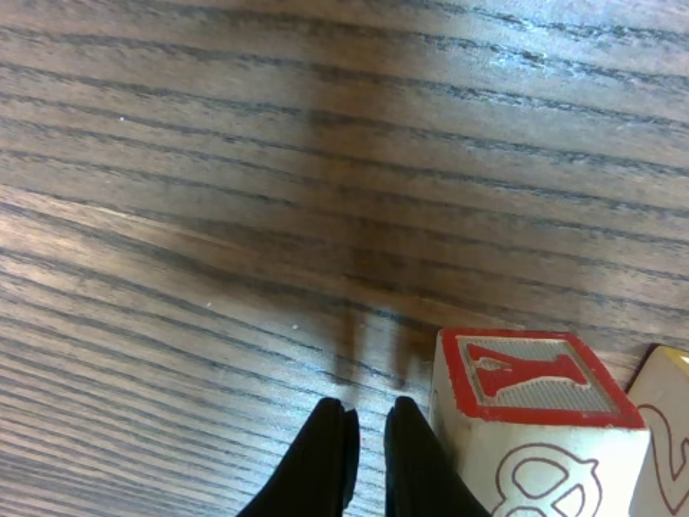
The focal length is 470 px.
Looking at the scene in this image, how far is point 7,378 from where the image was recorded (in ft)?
0.369

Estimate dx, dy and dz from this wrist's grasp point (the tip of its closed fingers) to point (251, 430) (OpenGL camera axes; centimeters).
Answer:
(-2.3, -0.7, -1.7)

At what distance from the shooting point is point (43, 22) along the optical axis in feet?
0.277

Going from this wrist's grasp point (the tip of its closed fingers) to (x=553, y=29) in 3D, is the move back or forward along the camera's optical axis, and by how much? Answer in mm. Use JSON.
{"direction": "back", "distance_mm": 17}

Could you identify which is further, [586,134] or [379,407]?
[379,407]

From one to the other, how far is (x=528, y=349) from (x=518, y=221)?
25mm

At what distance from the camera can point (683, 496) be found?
7.8 centimetres

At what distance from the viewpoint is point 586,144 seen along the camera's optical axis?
3.30 inches

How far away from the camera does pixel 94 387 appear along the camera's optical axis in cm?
11.1

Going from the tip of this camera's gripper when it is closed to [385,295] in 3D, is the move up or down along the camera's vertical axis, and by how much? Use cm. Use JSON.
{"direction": "up", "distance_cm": 2.6}

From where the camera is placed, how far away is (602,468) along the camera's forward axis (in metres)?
0.070

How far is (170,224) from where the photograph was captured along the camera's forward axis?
0.314ft

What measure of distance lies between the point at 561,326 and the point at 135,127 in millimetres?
94

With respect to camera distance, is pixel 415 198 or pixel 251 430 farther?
pixel 251 430

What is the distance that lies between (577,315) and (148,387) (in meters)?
0.097

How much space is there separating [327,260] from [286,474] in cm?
4.2

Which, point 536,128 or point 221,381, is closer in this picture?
point 536,128

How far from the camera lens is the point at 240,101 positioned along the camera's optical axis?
8.6cm

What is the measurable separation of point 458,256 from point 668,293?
4.3 centimetres

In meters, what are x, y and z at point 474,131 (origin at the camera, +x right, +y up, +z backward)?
(0.024, 0.023, -0.085)

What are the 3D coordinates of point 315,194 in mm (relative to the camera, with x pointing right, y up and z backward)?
(-6, 12, -91)

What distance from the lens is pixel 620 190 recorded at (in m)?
0.086

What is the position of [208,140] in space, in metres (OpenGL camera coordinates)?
(-0.026, 0.023, -0.089)

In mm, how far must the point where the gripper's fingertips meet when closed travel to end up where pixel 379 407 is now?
14
